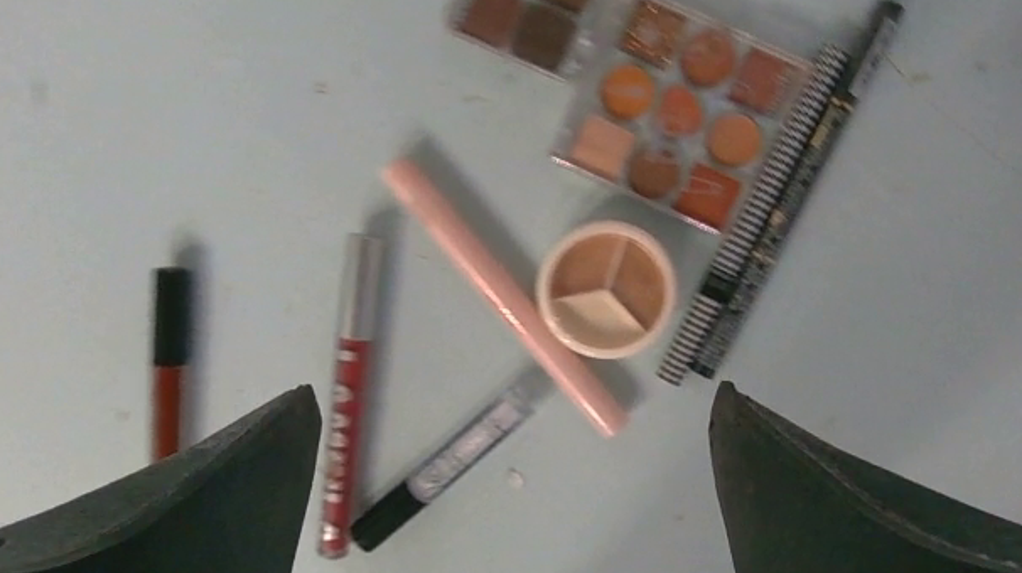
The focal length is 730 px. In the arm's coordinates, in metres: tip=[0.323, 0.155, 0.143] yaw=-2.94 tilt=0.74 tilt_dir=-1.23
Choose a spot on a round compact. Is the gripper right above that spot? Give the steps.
Round compact: pixel (609, 290)
Going straight down, the gripper lands at: (549, 318)
Gap right in the picture ≈ 0.021 m
Gap up in the picture ≈ 0.010 m
Picture right, in the arm's axes = (cos(yaw), sin(yaw)) = (cos(-2.94), sin(-2.94)) = (-0.980, -0.200)
Picture up, in the arm's axes = (-sin(yaw), cos(yaw)) = (0.200, -0.980)
Move = gap right × picture right + gap up × picture up = 0.021 × (-0.980, -0.200) + 0.010 × (0.200, -0.980) = (-0.019, -0.014) m
New position = tip + move = (0.323, 0.155) + (-0.019, -0.014) = (0.304, 0.141) m
Length of the move = √((-0.019)² + (-0.014)²) = 0.024 m
Lined up (within 0.02 m)? 0.024 ≥ 0.02, so no
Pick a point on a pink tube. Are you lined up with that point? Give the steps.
Pink tube: pixel (506, 297)
Going straight down, the gripper lands at: (549, 318)
Gap right in the picture ≈ -0.016 m
Gap up in the picture ≈ 0.006 m
Picture right, in the arm's axes = (cos(yaw), sin(yaw)) = (cos(-2.94), sin(-2.94)) = (-0.980, -0.200)
Picture up, in the arm's axes = (-sin(yaw), cos(yaw)) = (0.200, -0.980)
Move = gap right × picture right + gap up × picture up = -0.016 × (-0.980, -0.200) + 0.006 × (0.200, -0.980) = (0.017, -0.003) m
New position = tip + move = (0.323, 0.155) + (0.017, -0.003) = (0.340, 0.152) m
Length of the move = √(0.017² + (-0.003)²) = 0.017 m
Lined up (within 0.02 m)? 0.017 < 0.02, so yes
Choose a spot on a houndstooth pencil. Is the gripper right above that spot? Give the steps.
Houndstooth pencil: pixel (783, 211)
Going straight down, the gripper lands at: (549, 318)
Gap right in the picture ≈ 0.081 m
Gap up in the picture ≈ 0.038 m
Picture right, in the arm's axes = (cos(yaw), sin(yaw)) = (cos(-2.94), sin(-2.94)) = (-0.980, -0.200)
Picture up, in the arm's axes = (-sin(yaw), cos(yaw)) = (0.200, -0.980)
Move = gap right × picture right + gap up × picture up = 0.081 × (-0.980, -0.200) + 0.038 × (0.200, -0.980) = (-0.072, -0.053) m
New position = tip + move = (0.323, 0.155) + (-0.072, -0.053) = (0.251, 0.102) m
Length of the move = √((-0.072)² + (-0.053)²) = 0.089 m
Lined up (within 0.02 m)? 0.089 ≥ 0.02, so no
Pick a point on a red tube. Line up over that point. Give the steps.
Red tube: pixel (344, 398)
Going straight down, the gripper lands at: (549, 318)
Gap right in the picture ≈ -0.080 m
Gap up in the picture ≈ -0.035 m
Picture right, in the arm's axes = (cos(yaw), sin(yaw)) = (cos(-2.94), sin(-2.94)) = (-0.980, -0.200)
Picture up, in the arm's axes = (-sin(yaw), cos(yaw)) = (0.200, -0.980)
Move = gap right × picture right + gap up × picture up = -0.080 × (-0.980, -0.200) + (-0.035) × (0.200, -0.980) = (0.071, 0.050) m
New position = tip + move = (0.323, 0.155) + (0.071, 0.050) = (0.394, 0.205) m
Length of the move = √(0.071² + 0.050²) = 0.087 m
Lined up already (within 0.02 m)? 0.087 ≥ 0.02, so no
